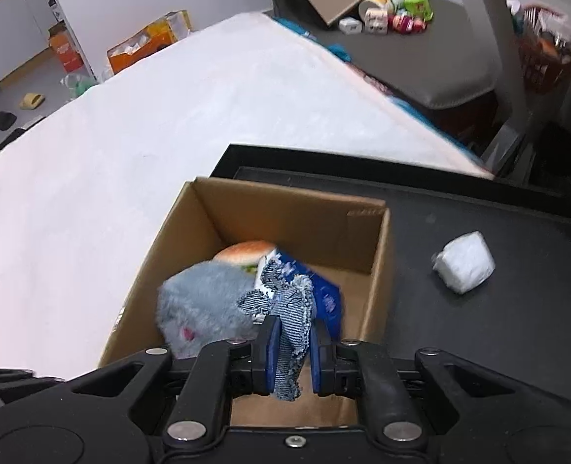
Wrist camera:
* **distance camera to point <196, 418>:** 60 millimetres
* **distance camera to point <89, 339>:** 323 millimetres
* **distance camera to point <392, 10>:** 636 millimetres
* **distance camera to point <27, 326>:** 344 millimetres
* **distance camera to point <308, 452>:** 52 millimetres
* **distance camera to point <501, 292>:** 282 millimetres
